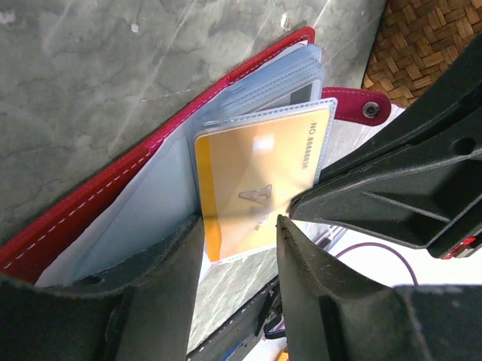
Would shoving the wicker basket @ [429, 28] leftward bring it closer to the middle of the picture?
yes
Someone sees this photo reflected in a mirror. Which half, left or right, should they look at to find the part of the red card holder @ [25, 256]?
right
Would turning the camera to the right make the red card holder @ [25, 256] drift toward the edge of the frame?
yes
